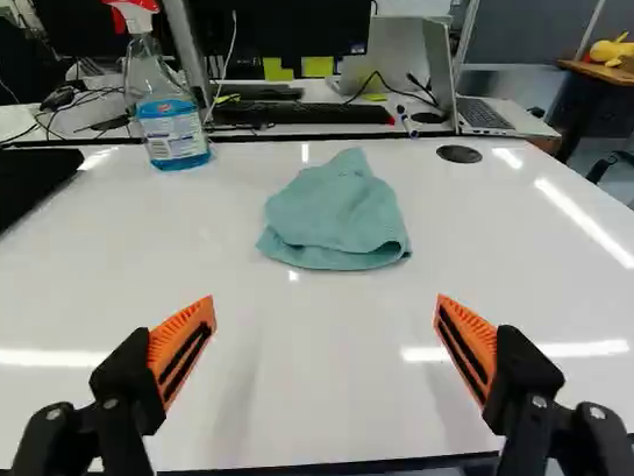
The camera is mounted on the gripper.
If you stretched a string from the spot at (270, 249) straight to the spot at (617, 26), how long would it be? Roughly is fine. around 240 centimeters
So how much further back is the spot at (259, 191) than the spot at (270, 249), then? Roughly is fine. around 13 centimeters
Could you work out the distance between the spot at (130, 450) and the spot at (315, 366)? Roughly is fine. around 16 centimeters
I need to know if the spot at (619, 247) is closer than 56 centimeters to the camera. yes
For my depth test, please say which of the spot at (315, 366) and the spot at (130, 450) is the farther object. the spot at (315, 366)
